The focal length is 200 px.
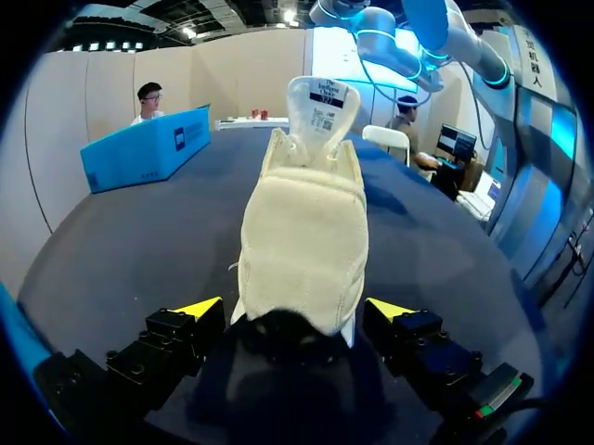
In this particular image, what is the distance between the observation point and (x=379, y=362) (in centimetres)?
11.1

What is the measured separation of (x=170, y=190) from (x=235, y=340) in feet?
1.033

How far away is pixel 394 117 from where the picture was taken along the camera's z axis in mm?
1537

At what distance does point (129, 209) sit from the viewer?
262 millimetres

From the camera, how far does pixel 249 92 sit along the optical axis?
1.882 m

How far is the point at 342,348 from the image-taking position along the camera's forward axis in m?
0.123

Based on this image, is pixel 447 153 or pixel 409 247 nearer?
pixel 409 247

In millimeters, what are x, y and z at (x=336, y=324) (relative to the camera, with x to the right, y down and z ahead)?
(21, 50, 91)

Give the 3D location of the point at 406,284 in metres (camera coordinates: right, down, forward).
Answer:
(0.114, 0.058, 0.171)

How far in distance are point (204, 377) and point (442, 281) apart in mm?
246

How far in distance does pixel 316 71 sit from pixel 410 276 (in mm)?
2142

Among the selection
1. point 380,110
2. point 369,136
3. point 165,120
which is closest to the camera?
point 165,120

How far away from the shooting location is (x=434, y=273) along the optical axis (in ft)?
0.593

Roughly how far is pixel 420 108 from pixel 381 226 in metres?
2.438

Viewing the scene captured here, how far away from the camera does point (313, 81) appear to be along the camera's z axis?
14.9cm

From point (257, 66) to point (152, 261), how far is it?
243.3 cm

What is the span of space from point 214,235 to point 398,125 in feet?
6.264

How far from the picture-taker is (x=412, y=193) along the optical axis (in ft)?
1.144

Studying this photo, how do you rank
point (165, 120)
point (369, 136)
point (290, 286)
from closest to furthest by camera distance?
point (290, 286)
point (165, 120)
point (369, 136)

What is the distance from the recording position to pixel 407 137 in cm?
141.4

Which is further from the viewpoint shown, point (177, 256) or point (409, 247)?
point (409, 247)

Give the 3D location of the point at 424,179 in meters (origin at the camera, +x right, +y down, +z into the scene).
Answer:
(0.347, -0.128, 0.433)

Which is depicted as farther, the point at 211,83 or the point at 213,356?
the point at 211,83
